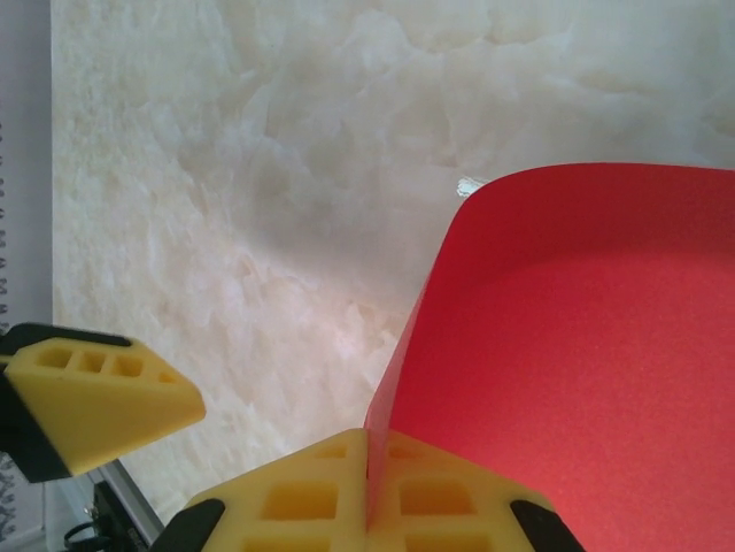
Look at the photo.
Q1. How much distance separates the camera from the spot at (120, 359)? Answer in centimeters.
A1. about 16.0 centimeters

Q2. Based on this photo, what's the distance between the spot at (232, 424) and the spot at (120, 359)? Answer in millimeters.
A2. about 146 millimeters

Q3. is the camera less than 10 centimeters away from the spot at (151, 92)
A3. nope

